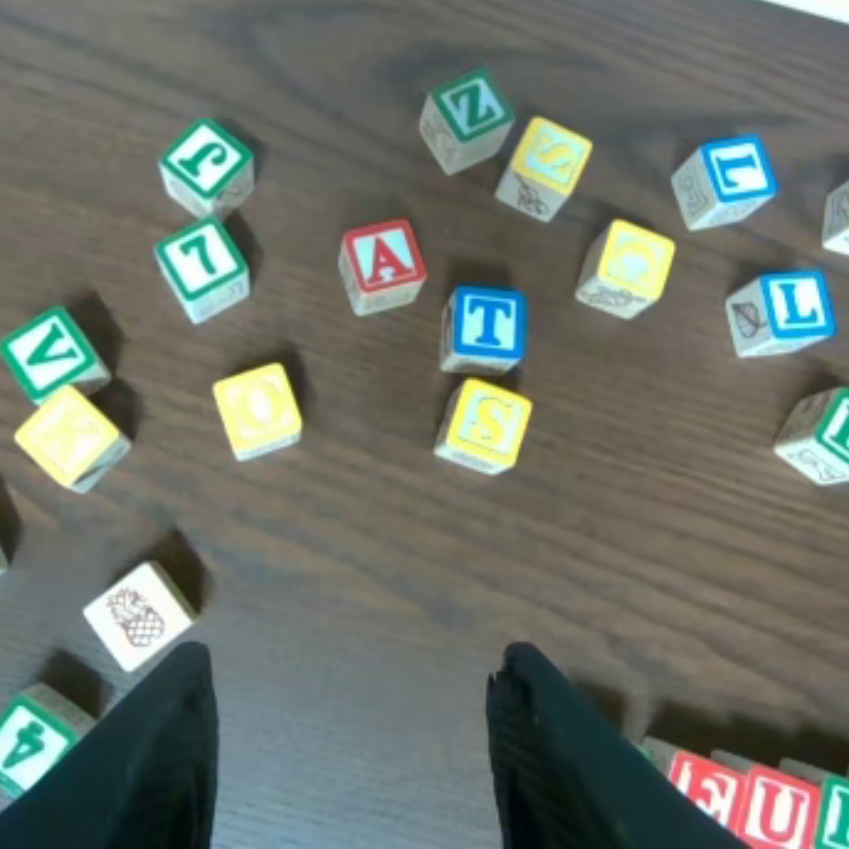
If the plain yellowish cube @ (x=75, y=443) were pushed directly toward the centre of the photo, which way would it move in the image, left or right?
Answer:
Right
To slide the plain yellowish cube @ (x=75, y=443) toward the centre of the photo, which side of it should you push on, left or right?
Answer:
Left
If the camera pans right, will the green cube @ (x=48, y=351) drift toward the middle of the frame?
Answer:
No
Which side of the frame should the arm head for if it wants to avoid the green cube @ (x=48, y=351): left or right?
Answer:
Right
